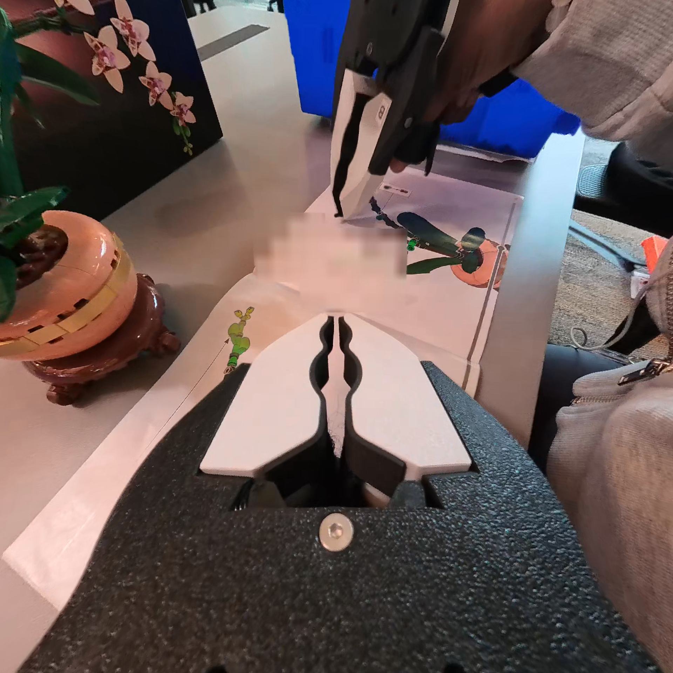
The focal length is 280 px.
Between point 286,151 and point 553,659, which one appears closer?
point 553,659

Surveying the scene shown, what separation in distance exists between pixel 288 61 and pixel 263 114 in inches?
7.29

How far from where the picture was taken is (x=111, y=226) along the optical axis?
0.251m

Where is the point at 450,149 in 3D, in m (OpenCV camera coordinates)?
(0.126, -0.207, 0.312)

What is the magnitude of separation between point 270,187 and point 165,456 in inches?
10.96

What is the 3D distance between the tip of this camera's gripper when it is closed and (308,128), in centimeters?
31.3

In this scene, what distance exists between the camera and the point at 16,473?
0.149 meters

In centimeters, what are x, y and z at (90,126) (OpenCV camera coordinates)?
(-19.3, -16.4, 22.1)

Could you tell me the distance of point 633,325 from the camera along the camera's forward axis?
35.1 cm

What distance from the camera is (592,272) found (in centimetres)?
114.4

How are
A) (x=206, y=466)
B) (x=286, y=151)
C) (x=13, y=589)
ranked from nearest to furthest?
(x=206, y=466) → (x=13, y=589) → (x=286, y=151)

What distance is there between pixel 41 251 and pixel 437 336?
219 mm

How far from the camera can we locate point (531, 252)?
231 mm

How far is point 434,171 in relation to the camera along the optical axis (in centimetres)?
29.3

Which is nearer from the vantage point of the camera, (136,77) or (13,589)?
(13,589)

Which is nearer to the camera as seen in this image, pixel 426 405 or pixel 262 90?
pixel 426 405

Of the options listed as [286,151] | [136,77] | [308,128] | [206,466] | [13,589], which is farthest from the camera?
[308,128]

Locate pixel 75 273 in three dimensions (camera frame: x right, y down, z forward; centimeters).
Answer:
(-11.6, -2.8, 12.5)

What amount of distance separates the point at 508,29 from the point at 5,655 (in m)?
0.391

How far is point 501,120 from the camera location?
27.1 cm

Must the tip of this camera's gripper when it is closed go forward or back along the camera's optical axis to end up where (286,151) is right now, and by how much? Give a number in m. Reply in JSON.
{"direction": "forward", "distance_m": 0.171}

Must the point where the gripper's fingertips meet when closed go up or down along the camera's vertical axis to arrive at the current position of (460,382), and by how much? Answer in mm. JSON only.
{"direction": "down", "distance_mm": 37}

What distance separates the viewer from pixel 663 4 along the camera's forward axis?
5.51 inches

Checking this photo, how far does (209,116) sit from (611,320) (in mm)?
1357

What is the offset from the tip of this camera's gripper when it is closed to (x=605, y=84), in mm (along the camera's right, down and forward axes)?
(161, -142, 25)

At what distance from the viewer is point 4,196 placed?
11.9 cm

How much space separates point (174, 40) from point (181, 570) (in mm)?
375
